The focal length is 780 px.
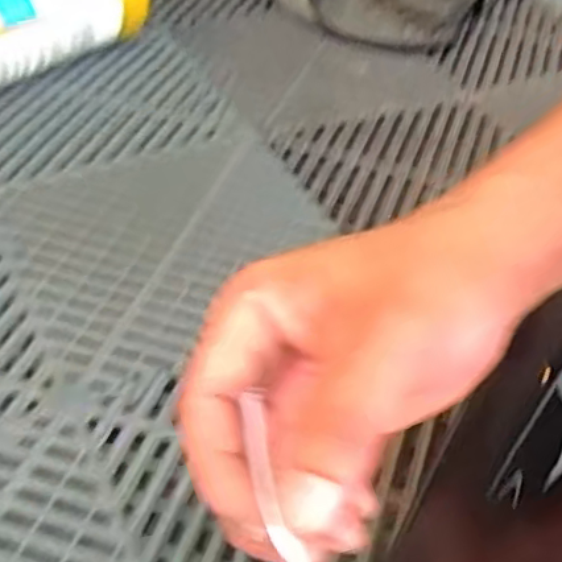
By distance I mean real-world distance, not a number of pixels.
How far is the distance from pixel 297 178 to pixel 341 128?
84mm

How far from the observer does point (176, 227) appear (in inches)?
20.22

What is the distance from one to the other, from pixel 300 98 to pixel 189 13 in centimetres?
17.4

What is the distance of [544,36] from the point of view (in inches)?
30.29

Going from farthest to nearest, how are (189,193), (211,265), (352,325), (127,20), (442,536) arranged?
1. (127,20)
2. (189,193)
3. (211,265)
4. (442,536)
5. (352,325)

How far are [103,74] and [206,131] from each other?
0.376ft

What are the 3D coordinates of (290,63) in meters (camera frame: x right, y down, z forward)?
(0.009, -0.184, 0.689)

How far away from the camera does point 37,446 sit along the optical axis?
14.94 inches

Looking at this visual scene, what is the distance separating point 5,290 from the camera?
46.3 cm

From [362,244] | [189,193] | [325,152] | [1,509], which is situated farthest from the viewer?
[325,152]

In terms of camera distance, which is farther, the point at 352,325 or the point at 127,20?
the point at 127,20

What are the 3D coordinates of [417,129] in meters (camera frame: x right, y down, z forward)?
(0.108, -0.118, 0.629)

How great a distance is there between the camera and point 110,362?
0.423 meters

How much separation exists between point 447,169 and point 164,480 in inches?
13.09

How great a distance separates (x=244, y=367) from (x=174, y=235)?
0.289m

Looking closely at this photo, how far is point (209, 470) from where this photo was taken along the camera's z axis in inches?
8.39

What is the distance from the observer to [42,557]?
13.24 inches

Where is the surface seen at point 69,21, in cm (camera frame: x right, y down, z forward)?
(-16.1, -19.6, 62.5)

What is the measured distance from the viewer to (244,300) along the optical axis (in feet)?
0.776

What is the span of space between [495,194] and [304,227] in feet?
0.925

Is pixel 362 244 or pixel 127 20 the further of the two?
pixel 127 20

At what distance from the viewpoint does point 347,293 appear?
0.731ft
